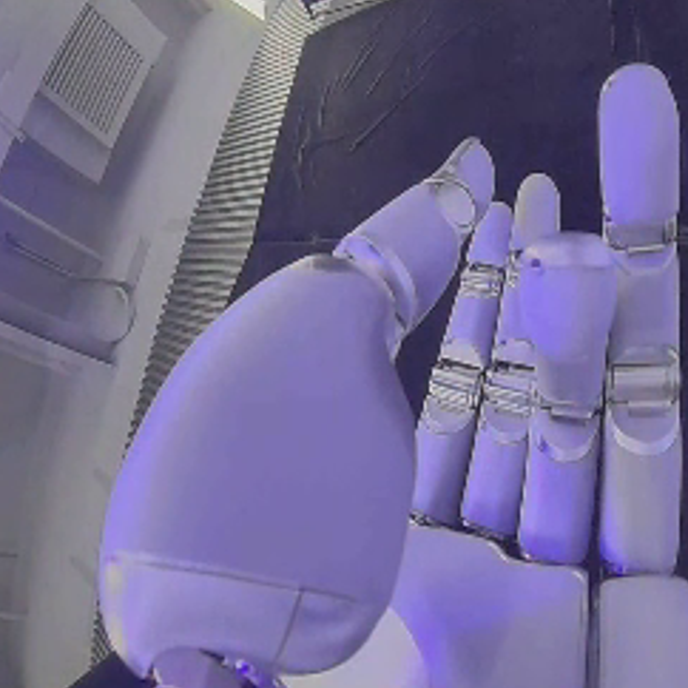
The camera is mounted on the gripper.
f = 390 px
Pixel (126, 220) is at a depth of 1.60 m.
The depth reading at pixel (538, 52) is 0.76 m.
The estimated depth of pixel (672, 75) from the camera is 0.56 m.
